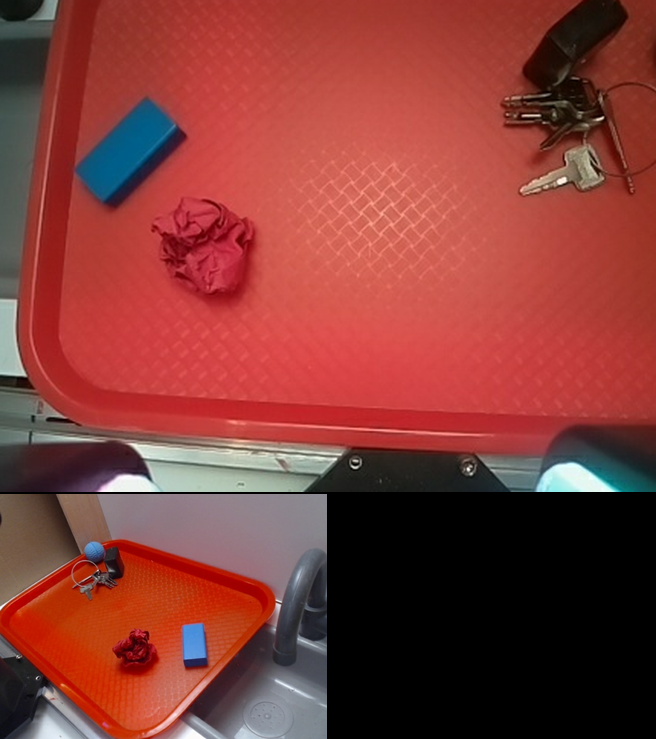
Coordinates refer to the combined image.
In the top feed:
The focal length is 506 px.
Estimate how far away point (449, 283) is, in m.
0.29
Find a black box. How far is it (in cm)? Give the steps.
Position in the image: (577, 35)
Edge pixels: (558, 22), (586, 54)
Apparent size = √((586 − 558)² + (54 − 22)²) = 43 px
True size ≈ 2.3 cm
Depth = focal length × true size ÷ apparent size = 506 × 2.3 ÷ 43 = 27.1 cm
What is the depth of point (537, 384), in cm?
27.8
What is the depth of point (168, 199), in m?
0.30
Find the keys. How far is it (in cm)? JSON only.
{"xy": [582, 170], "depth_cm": 28.3}
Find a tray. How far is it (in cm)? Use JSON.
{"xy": [388, 416], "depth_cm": 27.3}
